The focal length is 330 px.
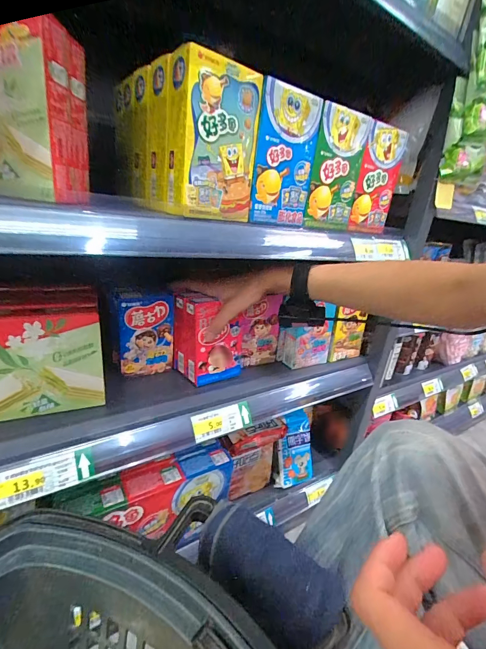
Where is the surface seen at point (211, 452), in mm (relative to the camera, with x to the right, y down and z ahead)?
(-54, 224, 569)

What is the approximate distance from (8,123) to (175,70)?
0.538 ft

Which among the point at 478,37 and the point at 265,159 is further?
the point at 478,37

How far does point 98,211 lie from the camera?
1.012ft

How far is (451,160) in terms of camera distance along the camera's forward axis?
507mm

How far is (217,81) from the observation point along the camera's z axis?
1.082 feet

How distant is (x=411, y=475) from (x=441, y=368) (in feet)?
2.337

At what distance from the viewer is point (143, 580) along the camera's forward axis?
0.278 metres

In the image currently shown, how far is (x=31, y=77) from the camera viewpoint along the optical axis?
0.280 meters

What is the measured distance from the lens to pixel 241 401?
1.677ft

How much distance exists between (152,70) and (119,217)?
0.619 feet

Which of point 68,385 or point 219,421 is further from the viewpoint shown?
point 219,421

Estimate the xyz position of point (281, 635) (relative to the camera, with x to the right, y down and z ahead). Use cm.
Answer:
(3.0, 24.3, 25.0)

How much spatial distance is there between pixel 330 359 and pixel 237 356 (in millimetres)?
212

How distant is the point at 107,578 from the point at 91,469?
0.430 feet

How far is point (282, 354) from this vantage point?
639 mm

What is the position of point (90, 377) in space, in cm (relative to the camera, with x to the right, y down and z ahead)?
(-20.3, 7.1, 43.7)

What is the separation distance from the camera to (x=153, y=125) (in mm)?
380

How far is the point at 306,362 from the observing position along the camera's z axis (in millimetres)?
629

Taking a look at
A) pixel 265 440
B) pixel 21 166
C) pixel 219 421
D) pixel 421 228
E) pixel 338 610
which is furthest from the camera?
pixel 265 440

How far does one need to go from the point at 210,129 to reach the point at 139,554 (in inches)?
16.16

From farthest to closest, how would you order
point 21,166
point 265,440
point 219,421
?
point 265,440 → point 219,421 → point 21,166
